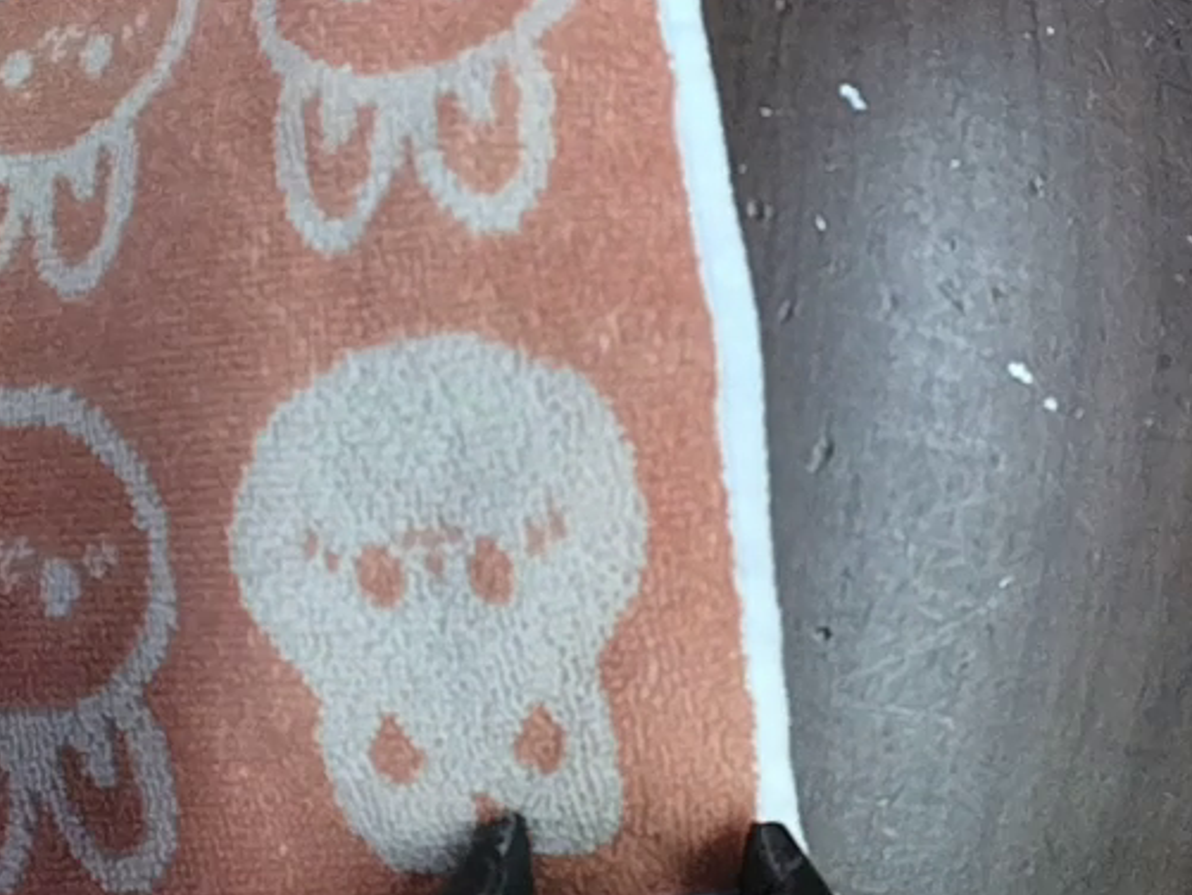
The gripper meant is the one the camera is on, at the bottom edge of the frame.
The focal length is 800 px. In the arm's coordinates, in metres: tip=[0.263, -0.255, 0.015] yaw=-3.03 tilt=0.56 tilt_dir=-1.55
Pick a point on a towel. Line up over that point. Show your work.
Towel: pixel (324, 446)
Going straight down, the gripper lands at: (638, 860)
Gap right in the image ~ -0.037 m
Gap up in the image ~ 0.051 m
Image right, in the arm's axes = (cos(yaw), sin(yaw)) = (cos(-3.03), sin(-3.03)) = (-0.994, -0.111)
Image up, in the arm's axes = (-sin(yaw), cos(yaw)) = (0.111, -0.994)
Move = gap right * image right + gap up * image up = -0.037 * (-0.994, -0.111) + 0.051 * (0.111, -0.994) = (0.042, -0.047) m
New position = tip + move = (0.263, -0.255) + (0.042, -0.047) = (0.305, -0.302) m
Length of the move = sqrt(0.042**2 + (-0.047)**2) = 0.063 m
Lined up before the move (within 0.02 m)? 0.063 >= 0.02, so no
